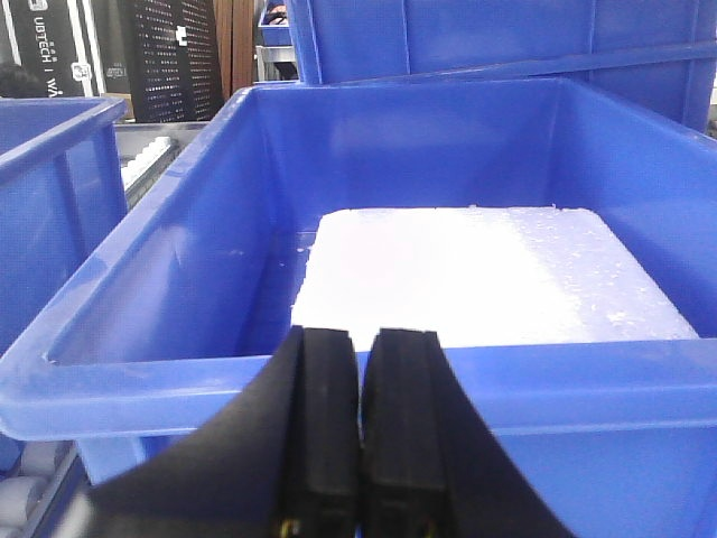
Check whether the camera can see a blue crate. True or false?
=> true
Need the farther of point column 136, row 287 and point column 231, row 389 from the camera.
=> point column 136, row 287
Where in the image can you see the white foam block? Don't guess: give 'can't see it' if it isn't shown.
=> column 482, row 280
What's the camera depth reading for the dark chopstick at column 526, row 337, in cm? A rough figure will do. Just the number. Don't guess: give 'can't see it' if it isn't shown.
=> can't see it
